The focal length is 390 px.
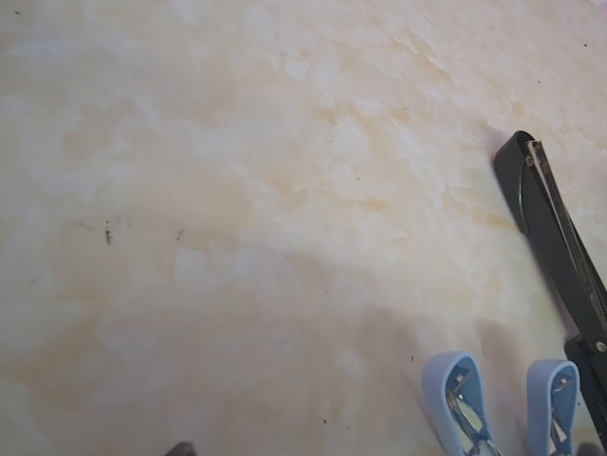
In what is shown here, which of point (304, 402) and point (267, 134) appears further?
point (267, 134)

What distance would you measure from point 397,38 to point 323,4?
58 mm

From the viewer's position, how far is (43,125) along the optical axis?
0.19 metres

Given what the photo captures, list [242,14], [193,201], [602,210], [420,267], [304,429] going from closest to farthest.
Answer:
[304,429]
[193,201]
[420,267]
[242,14]
[602,210]

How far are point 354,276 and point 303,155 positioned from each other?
7.0 centimetres

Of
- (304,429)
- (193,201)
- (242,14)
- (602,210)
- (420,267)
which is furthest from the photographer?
(602,210)

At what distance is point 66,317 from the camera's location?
0.17 m

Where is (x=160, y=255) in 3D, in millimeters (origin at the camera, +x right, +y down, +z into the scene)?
(-59, 12, 184)

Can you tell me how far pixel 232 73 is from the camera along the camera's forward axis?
232mm

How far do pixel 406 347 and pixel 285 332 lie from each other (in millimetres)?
65

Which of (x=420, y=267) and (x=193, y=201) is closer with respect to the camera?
(x=193, y=201)

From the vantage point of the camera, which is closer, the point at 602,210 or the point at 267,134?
the point at 267,134

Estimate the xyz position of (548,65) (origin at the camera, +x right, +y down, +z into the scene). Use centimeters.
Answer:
(24.1, -15.0, 34.8)

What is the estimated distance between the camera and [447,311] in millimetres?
213

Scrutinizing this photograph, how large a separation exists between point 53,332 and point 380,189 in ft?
0.54

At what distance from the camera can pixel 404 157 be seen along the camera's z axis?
0.25 meters

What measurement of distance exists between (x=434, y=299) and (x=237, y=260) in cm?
11.0

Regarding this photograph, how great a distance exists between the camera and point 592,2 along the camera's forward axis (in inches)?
18.09

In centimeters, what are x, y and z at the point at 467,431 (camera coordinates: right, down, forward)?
(7.8, 9.0, 17.0)

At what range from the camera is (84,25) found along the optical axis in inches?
8.53

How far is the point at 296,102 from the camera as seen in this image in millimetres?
237

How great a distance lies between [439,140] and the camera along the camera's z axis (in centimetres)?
26.2

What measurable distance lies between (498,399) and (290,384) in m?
0.12
